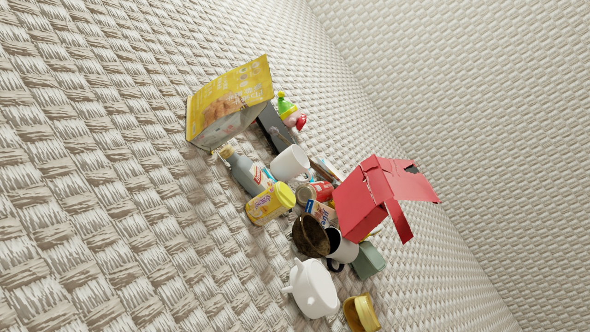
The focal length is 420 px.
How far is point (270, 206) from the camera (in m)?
0.93
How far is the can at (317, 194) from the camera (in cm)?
126.3
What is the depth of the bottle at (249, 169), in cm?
101.8
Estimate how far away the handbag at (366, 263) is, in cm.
129.4
